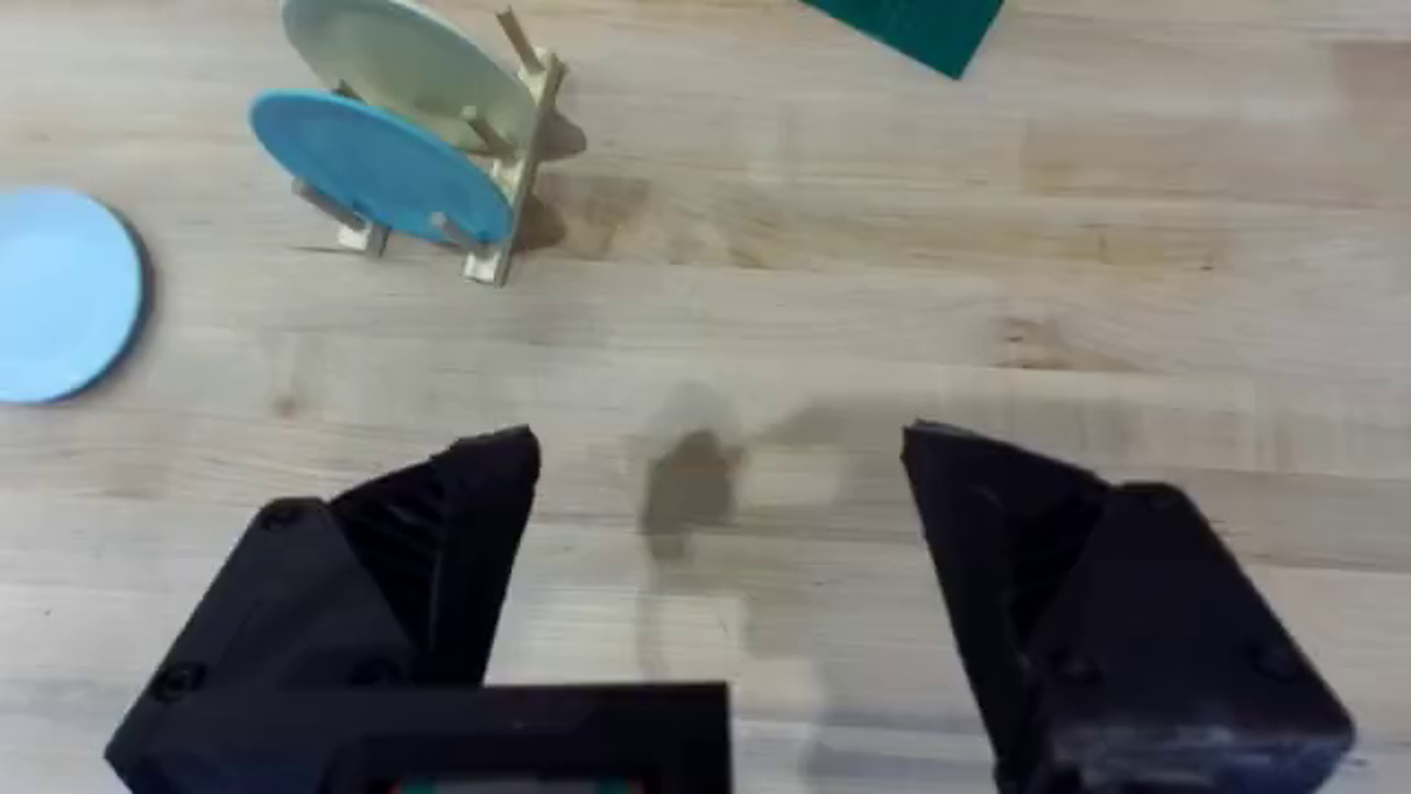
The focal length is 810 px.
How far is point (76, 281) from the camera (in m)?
0.42
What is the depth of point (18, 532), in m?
0.42
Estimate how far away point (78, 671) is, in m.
0.41
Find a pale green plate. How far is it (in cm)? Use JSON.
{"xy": [408, 54], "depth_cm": 35.4}
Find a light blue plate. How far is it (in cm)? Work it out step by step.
Location: (54, 292)
Edge pixels: (76, 192), (76, 395)
Size in the image = 395 - 192 = 203 px
Actual size ~ 10.9 cm
Depth = focal length * actual size / size in the image = 810 * 10.9 / 203 = 43.5 cm
